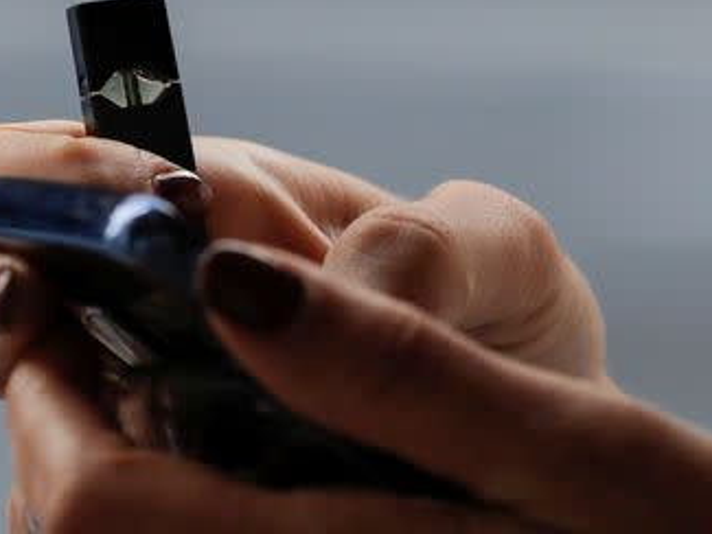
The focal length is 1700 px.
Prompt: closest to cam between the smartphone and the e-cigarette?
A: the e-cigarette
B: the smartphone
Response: B: the smartphone

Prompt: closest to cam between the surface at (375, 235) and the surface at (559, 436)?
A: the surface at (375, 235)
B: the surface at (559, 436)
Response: B: the surface at (559, 436)

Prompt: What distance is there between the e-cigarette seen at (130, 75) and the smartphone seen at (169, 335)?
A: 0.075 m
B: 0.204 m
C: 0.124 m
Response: A: 0.075 m

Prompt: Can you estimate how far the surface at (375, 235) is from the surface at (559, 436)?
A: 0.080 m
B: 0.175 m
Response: A: 0.080 m

